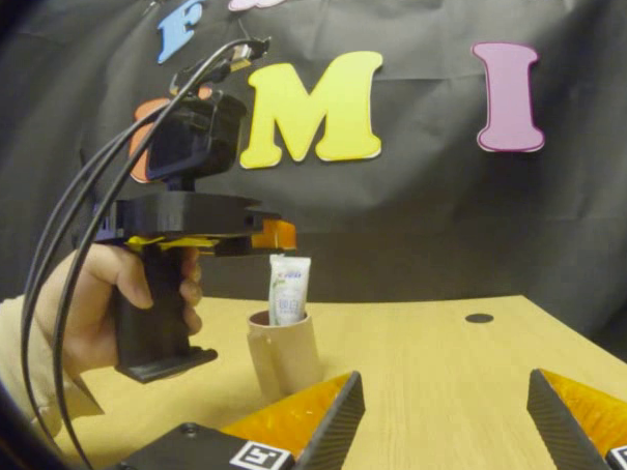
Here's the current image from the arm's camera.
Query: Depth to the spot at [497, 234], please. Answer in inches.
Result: 24.6in
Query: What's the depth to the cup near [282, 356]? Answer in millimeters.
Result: 344mm
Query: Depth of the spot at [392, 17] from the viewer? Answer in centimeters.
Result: 70.3cm
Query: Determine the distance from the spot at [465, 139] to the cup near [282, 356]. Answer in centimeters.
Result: 59.1cm
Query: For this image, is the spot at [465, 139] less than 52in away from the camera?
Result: Yes
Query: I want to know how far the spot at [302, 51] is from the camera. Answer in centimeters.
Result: 78.2cm
